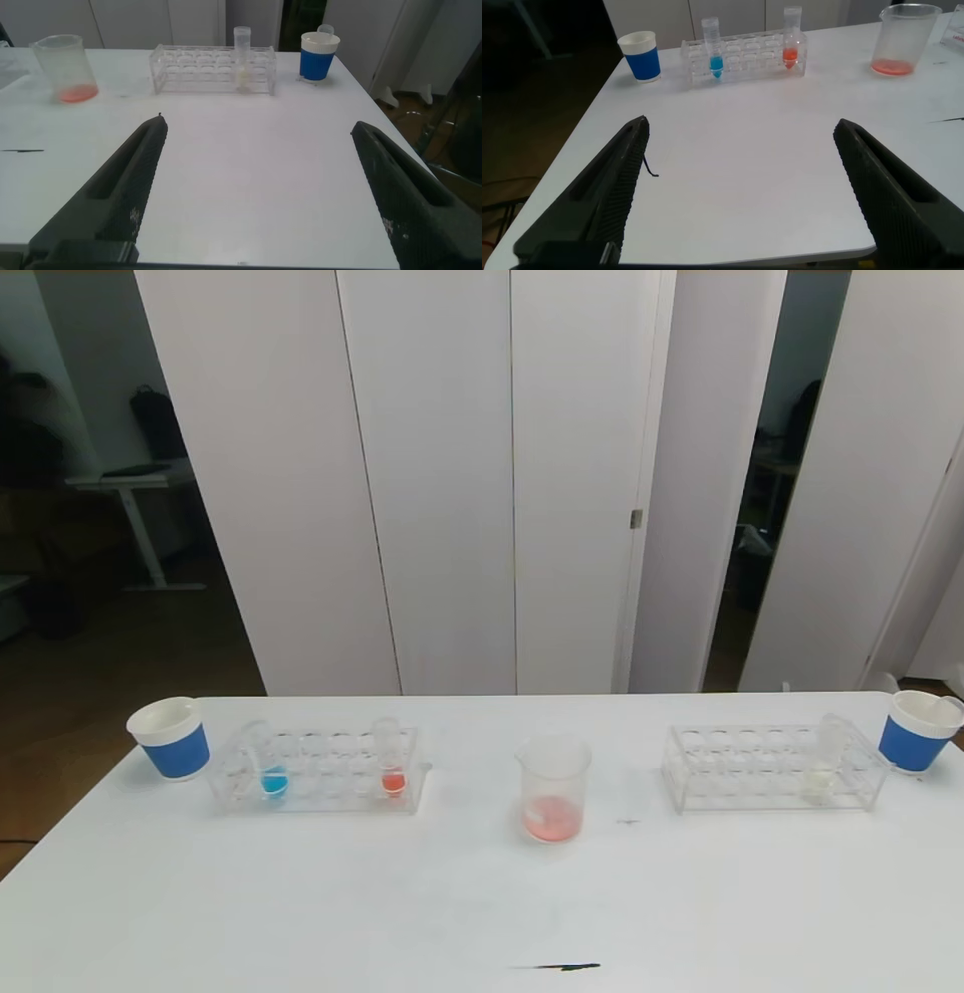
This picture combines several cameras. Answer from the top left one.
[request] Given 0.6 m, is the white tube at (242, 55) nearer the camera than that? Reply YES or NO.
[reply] YES
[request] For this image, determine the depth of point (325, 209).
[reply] I'd estimate 0.288 m.
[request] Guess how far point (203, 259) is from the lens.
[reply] Point (203, 259) sits about 0.243 m away.
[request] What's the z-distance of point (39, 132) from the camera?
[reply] About 0.390 m.
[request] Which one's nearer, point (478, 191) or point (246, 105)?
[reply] Pretty sure it's point (246, 105).
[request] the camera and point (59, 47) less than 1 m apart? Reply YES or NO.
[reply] YES
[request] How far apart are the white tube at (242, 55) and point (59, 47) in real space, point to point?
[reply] Estimated: 0.312 m.
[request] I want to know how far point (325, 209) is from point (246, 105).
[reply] They're about 0.239 m apart.
